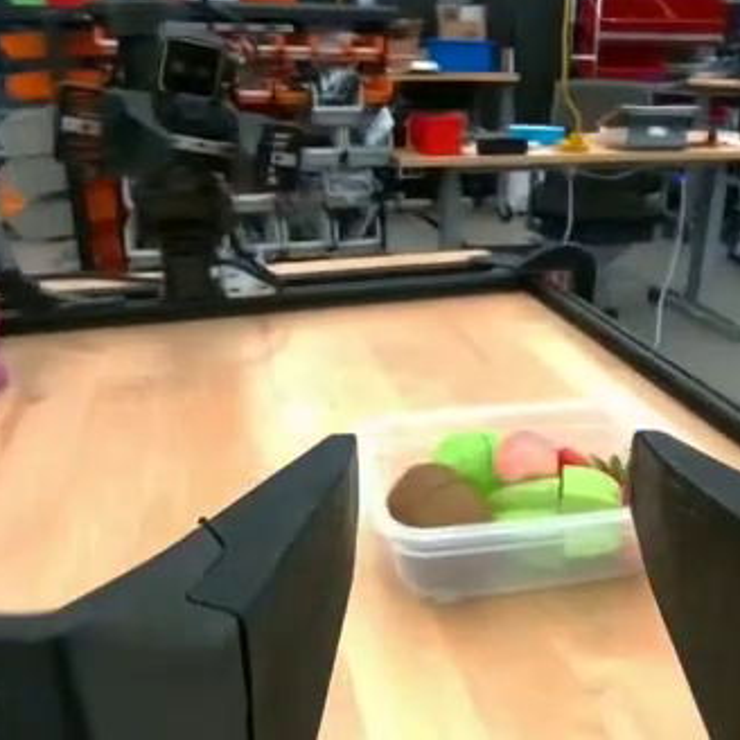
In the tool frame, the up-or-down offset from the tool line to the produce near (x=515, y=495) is 15.1 centimetres down.
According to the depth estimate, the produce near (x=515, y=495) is 37.4 centimetres from the camera.
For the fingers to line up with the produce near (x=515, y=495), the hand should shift 3.6 centimetres right.
